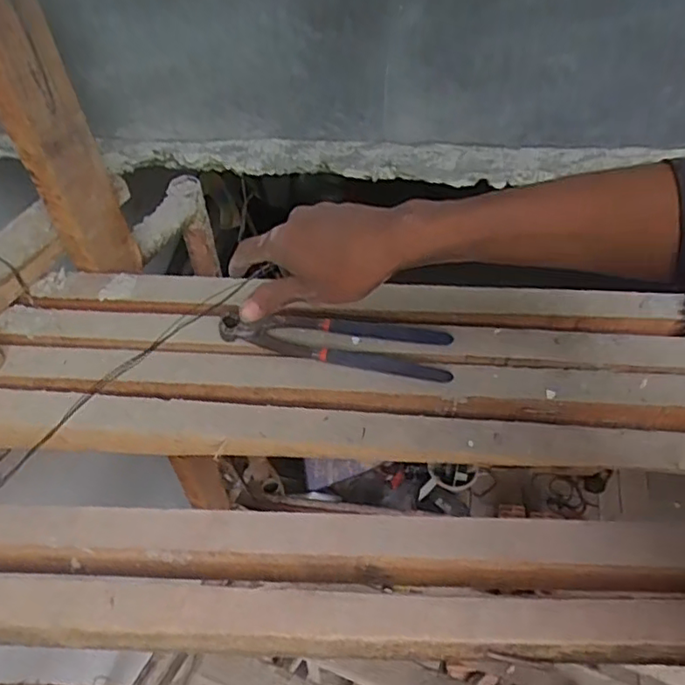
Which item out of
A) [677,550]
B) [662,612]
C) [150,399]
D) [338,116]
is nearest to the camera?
[662,612]

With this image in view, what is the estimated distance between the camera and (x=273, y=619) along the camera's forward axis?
1.375 ft

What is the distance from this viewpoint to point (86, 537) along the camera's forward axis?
1.559ft

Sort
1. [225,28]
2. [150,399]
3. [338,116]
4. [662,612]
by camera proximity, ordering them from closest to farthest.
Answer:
[662,612]
[150,399]
[225,28]
[338,116]

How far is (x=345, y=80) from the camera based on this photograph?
2.399 ft

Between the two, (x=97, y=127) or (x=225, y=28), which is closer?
(x=225, y=28)

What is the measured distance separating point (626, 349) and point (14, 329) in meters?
0.61

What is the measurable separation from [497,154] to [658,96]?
0.637ft

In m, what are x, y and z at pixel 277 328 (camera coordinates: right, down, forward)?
(-0.064, -0.013, 0.607)

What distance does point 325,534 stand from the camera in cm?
46.4

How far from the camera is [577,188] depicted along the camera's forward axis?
0.37 metres

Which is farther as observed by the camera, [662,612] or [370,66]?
[370,66]

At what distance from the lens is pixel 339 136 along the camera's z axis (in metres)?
0.80

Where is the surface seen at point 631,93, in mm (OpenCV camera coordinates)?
(337, -291, 716)

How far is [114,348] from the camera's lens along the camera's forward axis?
0.61 metres

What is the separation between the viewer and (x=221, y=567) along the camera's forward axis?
18.76 inches

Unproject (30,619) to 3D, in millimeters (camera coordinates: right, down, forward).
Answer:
(-218, 193, 428)

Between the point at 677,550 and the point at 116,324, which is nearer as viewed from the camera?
the point at 677,550

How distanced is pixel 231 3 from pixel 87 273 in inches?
13.19

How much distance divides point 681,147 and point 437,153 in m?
0.31

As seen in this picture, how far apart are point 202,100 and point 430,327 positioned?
0.42 metres

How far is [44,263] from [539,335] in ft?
1.74

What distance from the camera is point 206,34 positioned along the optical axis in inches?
27.84
